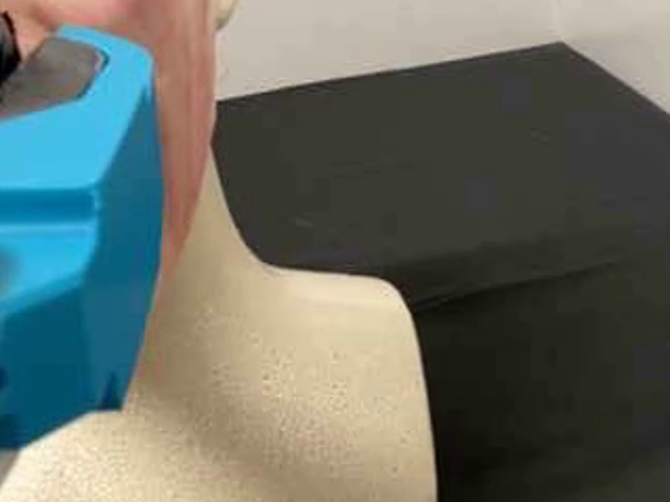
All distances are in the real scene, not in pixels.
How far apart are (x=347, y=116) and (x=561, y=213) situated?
314 mm

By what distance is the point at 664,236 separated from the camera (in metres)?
0.52

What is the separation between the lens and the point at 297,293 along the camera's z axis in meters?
0.38

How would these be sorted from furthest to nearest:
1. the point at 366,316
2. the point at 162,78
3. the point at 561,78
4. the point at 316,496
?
the point at 561,78 > the point at 366,316 > the point at 316,496 > the point at 162,78

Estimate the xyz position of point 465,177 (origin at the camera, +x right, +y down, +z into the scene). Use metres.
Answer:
(0.096, -0.055, 0.659)

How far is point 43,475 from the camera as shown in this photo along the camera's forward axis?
340 millimetres

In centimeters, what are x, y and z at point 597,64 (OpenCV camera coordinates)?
(25.0, -17.9, 83.5)

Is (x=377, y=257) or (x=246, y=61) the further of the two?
(x=246, y=61)

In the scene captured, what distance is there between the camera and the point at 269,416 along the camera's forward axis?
0.34m

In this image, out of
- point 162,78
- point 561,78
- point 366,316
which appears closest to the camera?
point 162,78

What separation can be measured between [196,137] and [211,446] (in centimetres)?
12.6

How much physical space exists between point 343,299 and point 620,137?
0.37m

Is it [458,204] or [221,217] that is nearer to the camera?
[221,217]

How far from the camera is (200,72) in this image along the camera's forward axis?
25.7 cm

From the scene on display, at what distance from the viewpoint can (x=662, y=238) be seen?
20.35 inches

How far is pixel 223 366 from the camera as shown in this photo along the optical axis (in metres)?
0.34

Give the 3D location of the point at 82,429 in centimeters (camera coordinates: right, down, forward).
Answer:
(-8.9, 6.4, 34.1)

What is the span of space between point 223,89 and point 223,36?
0.06m

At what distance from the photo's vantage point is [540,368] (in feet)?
1.41

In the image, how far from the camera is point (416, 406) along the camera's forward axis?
35.5 cm

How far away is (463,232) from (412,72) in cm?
39.7

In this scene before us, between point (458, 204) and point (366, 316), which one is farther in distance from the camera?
point (458, 204)

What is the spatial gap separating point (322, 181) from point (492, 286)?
23.3 centimetres
